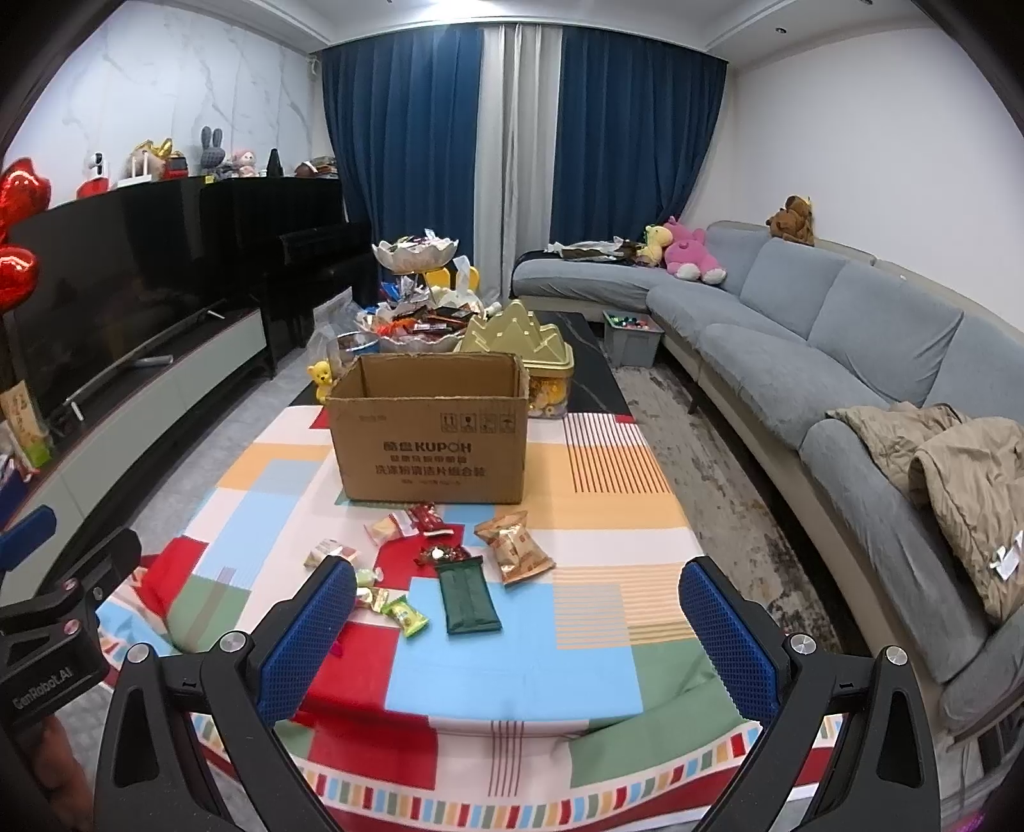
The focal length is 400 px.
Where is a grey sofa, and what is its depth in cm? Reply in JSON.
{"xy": [800, 359], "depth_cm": 106.0}
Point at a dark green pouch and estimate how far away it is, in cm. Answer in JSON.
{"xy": [467, 594], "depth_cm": 37.7}
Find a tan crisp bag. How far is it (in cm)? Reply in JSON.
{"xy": [513, 543], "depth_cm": 40.2}
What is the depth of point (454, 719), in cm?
27.2
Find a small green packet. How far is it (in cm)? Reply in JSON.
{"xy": [406, 616], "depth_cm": 34.5}
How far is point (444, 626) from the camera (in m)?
0.35
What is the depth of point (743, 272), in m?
1.94
